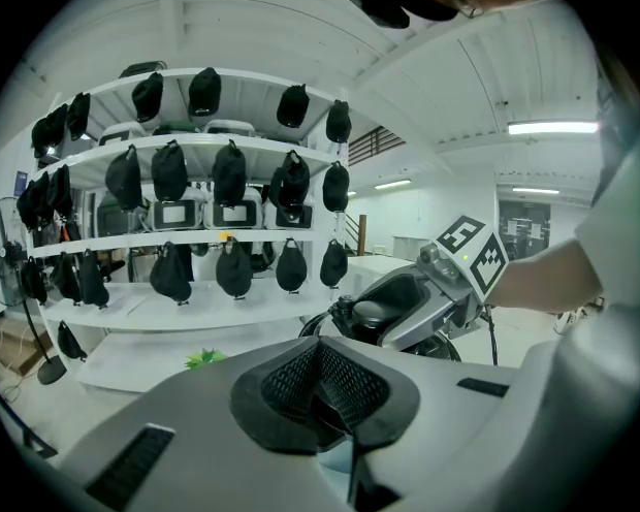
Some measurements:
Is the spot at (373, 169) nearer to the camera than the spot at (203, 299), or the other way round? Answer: spot at (203, 299)
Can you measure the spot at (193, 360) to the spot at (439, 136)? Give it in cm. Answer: 383.6
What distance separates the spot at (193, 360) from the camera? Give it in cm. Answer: 26.6
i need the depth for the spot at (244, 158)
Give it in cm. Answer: 51.8
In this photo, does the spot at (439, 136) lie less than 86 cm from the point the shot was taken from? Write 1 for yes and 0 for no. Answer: 0
